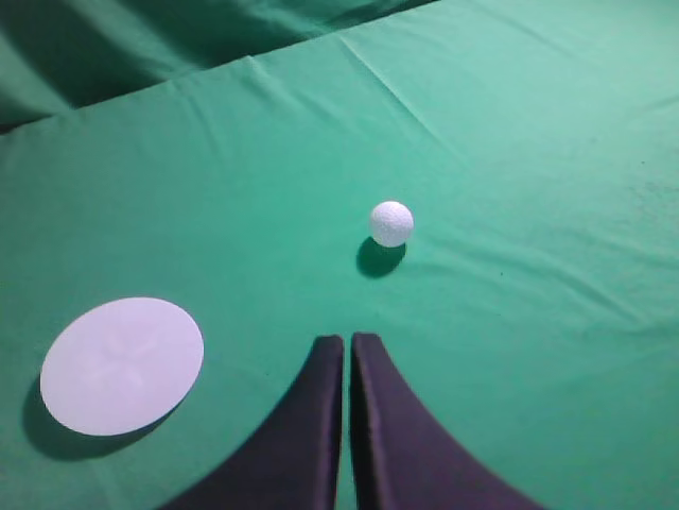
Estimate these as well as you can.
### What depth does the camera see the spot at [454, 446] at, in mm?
About 76 millimeters.

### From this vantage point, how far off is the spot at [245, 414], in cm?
About 37.4 centimeters.

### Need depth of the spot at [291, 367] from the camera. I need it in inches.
About 15.6 inches.

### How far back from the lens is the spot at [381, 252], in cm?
About 46.4 centimeters.

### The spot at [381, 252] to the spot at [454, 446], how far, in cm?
About 39.0 centimeters.

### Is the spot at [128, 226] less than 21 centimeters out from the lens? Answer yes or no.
No.

